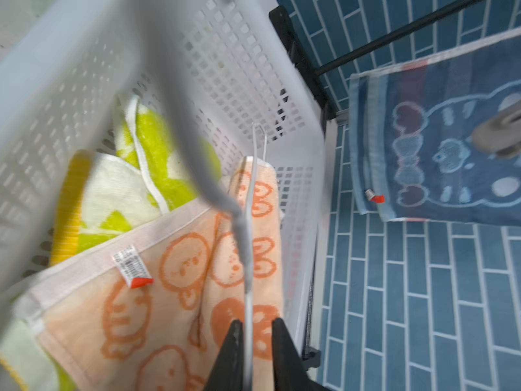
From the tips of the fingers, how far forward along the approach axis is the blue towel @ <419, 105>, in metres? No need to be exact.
About 0.27 m along the axis.
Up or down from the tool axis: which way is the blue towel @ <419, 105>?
Move the gripper up.
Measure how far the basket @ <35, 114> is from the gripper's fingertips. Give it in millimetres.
Roughly 120 mm.
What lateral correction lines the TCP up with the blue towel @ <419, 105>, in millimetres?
Best guess: 233 mm right.
